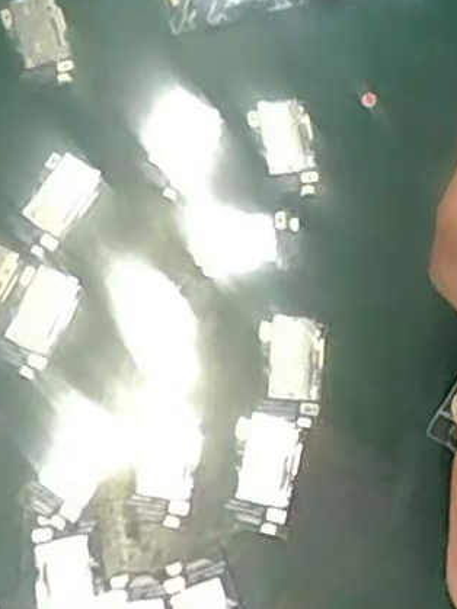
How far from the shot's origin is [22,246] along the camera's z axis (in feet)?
1.041

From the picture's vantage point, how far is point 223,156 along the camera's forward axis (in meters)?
0.320

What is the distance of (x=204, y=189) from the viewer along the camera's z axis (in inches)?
12.54

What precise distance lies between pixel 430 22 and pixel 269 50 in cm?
6.4

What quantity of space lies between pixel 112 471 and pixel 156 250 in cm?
7.8

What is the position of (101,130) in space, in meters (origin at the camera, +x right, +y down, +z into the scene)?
(-0.048, -0.065, 0.322)

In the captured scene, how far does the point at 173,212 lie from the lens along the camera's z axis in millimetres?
318

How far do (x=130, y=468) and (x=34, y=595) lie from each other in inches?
2.00

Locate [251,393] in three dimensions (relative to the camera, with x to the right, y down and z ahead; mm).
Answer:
(8, 31, 311)

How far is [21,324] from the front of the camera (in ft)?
1.028

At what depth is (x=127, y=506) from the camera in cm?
30.6

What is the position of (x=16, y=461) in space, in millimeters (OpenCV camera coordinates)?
(-72, 53, 308)

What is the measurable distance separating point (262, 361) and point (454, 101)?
125 millimetres

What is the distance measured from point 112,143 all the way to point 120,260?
45mm

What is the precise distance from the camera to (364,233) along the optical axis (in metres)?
0.319

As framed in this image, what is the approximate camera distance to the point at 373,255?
0.319 meters

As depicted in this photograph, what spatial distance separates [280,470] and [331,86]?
143 millimetres

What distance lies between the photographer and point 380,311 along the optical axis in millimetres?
316
